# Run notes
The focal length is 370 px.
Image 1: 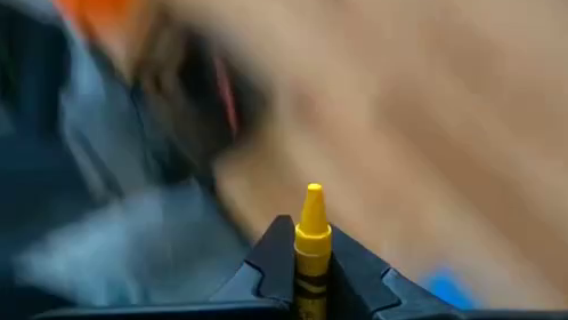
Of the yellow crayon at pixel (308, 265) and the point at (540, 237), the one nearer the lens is the yellow crayon at pixel (308, 265).
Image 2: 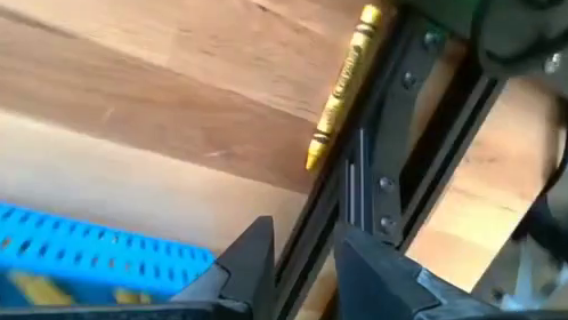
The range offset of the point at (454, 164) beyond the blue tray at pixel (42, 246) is 6.4 cm.
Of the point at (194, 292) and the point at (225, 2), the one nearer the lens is the point at (194, 292).
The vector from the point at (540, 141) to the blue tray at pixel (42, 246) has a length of 31.8 cm.
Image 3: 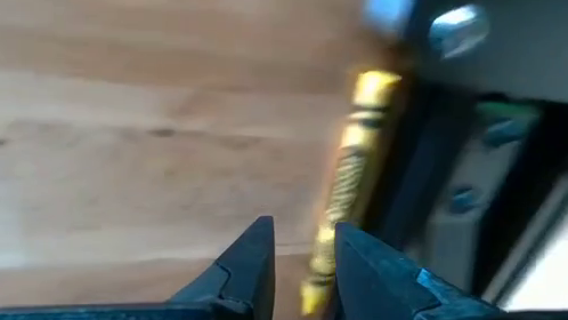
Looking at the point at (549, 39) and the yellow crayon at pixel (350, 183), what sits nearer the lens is the point at (549, 39).
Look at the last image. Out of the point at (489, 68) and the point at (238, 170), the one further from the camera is the point at (238, 170).
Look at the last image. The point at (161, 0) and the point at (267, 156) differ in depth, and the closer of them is the point at (161, 0).
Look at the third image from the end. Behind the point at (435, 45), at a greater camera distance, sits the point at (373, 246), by 6.1 cm.
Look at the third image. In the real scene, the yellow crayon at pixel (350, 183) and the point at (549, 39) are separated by 6.2 cm, point to point.
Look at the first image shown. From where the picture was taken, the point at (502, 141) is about 24.7 cm away.
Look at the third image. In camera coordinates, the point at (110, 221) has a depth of 10.1 cm.
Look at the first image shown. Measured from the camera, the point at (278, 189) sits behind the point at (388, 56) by 8.8 cm.
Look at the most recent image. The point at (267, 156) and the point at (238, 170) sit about 0.9 cm from each other.
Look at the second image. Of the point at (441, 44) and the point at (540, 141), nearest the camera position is the point at (441, 44).
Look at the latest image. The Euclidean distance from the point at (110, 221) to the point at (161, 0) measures 6.0 cm.
